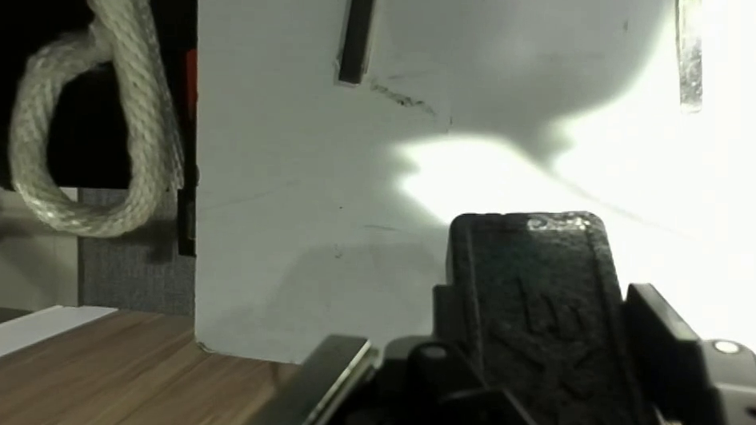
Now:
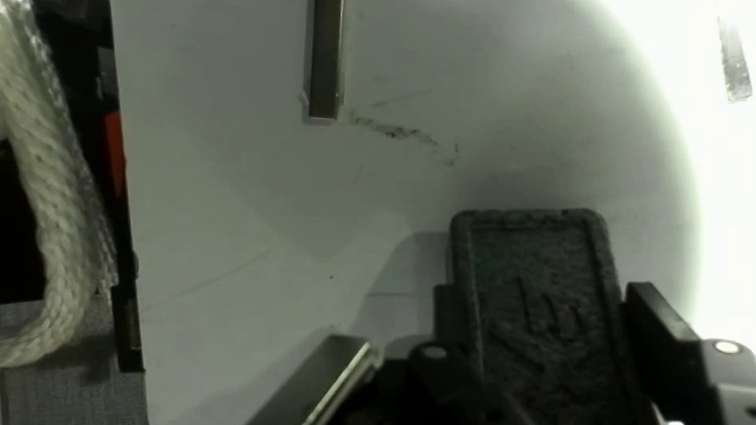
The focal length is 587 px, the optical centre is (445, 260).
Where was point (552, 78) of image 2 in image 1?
[537, 73]
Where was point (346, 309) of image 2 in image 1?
[349, 234]
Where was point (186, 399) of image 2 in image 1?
[224, 283]
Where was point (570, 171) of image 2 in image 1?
[540, 151]
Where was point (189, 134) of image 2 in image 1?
[247, 80]
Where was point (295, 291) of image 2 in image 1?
[313, 215]
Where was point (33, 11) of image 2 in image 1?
out of view
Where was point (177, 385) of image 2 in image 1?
[218, 272]
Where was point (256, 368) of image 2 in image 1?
[277, 268]
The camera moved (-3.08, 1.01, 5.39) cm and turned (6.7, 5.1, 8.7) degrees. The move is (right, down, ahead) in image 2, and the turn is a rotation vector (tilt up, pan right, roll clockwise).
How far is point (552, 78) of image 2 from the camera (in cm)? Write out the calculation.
Same point in image 1: (537, 73)
Lens distortion: small
With the camera's turn undone = (537, 73) rotated by (-6.7, -5.1, -8.7) degrees = (459, 140)
Disparity in x = 459 - 552 = -93 px
Pixels from centre = 459 - 445 = 14 px
Depth = (focal length * move right - pixels from centre * move ahead) / disparity = (587 * (-3.08) - 14 * 5.39) / (-93) = (-1807.96 - 75.46) / (-93) = -1883.42 / (-93) = 20.3 cm
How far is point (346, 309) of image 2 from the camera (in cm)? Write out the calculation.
Same point in image 1: (349, 234)
Lens distortion: small
With the camera's turn undone = (349, 234) rotated by (-6.7, -5.1, -8.7) degrees = (297, 322)
Disparity in x = 297 - 346 = -49 px
Pixels from centre = 297 - 445 = -148 px
Depth = (focal length * move right - pixels from centre * move ahead) / disparity = (587 * (-3.08) - (-148) * 5.39) / (-49) = (-1807.96 - (-797.72)) / (-49) = -1010.24 / (-49) = 20.6 cm
